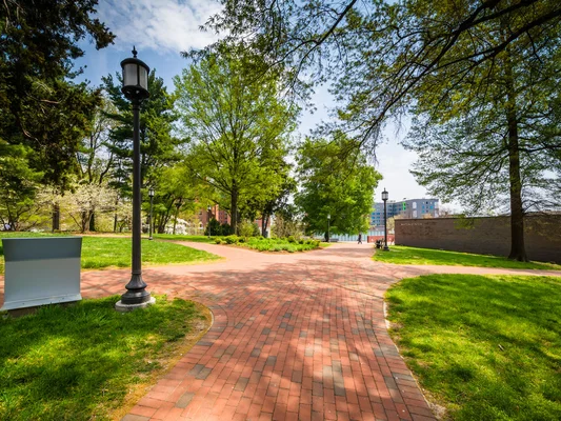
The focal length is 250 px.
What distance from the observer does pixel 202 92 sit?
1691 centimetres

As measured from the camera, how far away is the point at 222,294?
5.19 m

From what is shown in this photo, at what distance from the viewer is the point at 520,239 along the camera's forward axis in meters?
14.2

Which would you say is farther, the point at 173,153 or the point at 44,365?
the point at 173,153

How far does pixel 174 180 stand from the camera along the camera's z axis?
18.9 m

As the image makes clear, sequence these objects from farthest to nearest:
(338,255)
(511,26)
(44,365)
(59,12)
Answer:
(338,255) → (59,12) → (511,26) → (44,365)

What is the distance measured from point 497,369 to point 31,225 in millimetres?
35602

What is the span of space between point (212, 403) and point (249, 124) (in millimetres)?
17452

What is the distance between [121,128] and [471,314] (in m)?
30.2

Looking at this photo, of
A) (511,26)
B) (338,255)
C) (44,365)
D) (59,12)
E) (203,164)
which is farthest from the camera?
(203,164)

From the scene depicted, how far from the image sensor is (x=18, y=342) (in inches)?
105

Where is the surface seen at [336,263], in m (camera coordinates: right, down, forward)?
(2.27, 2.17, 10.31)

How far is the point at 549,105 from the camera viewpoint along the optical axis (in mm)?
6234

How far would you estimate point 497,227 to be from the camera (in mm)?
19219

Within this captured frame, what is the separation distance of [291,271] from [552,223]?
52.4 feet

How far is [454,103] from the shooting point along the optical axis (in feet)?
19.4

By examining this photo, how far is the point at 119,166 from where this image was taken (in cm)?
2752

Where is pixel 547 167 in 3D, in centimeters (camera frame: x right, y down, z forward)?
(1271, -204, 1231)

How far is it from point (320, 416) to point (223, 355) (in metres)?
1.26

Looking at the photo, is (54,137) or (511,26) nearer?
(511,26)

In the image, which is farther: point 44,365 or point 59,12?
point 59,12

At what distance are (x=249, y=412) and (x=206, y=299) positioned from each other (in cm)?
301

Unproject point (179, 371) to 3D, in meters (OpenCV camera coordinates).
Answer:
(-1.04, 1.64, 2.51)
